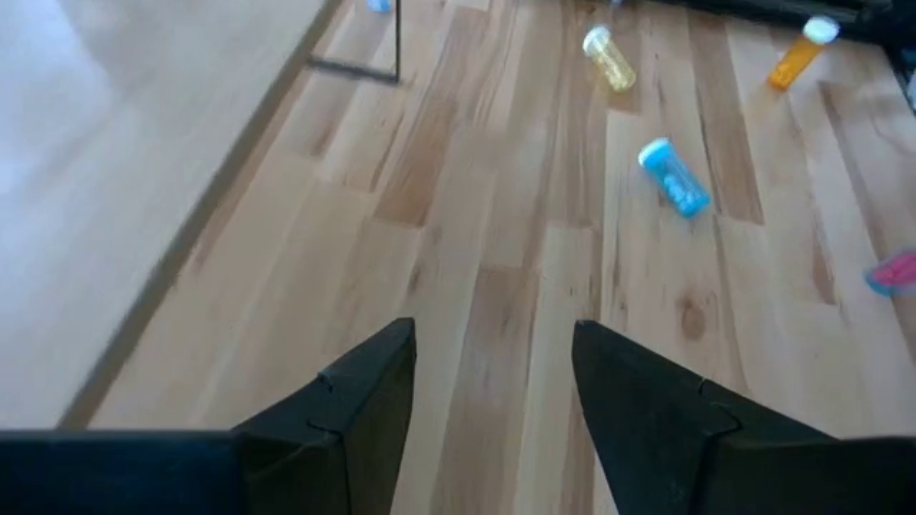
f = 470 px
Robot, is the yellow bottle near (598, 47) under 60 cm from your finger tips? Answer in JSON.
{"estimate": true}
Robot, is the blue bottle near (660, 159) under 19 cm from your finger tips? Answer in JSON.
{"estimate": false}
